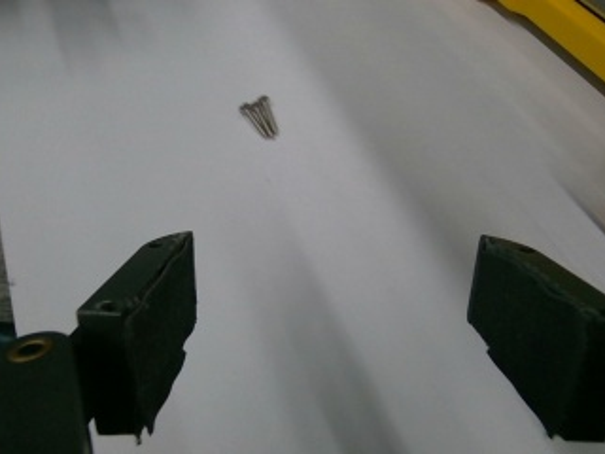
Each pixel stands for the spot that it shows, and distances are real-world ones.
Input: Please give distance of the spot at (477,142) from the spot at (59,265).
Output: Around 21.5 cm.
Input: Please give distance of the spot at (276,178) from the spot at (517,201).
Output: Around 11.3 cm.
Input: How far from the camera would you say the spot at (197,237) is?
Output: Around 19.7 cm.
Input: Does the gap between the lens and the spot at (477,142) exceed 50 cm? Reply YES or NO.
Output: NO.
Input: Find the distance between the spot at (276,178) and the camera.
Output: Around 20.8 cm.
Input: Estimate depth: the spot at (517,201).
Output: Around 19.0 cm.
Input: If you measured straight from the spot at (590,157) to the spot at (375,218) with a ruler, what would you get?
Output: Around 10.7 cm.
